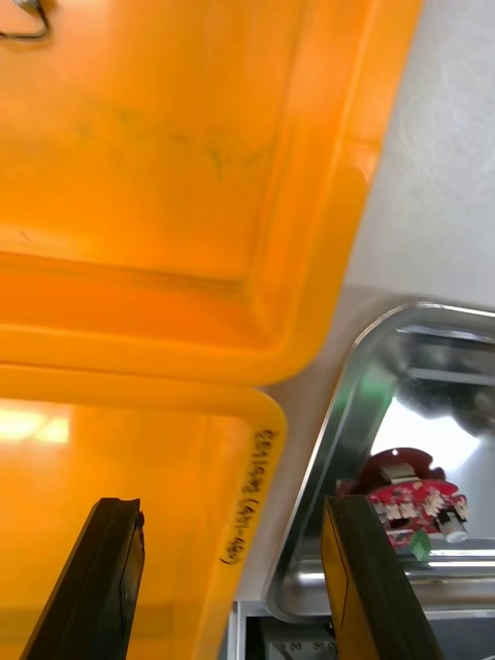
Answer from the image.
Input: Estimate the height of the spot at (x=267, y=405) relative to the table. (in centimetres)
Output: Its height is 6.7 cm.
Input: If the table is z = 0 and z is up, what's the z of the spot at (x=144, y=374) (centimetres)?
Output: It's 6.8 cm up.
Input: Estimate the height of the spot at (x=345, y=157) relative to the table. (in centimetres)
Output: Its height is 6.8 cm.
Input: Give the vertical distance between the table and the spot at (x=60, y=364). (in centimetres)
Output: Its height is 6.8 cm.
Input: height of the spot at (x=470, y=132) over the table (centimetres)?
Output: It's 0.0 cm up.
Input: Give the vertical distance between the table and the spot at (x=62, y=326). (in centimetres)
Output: It's 6.5 cm up.
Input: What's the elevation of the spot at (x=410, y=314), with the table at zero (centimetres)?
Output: Its height is 2.8 cm.
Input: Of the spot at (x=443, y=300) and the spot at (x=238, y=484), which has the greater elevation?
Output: The spot at (x=238, y=484) is higher.
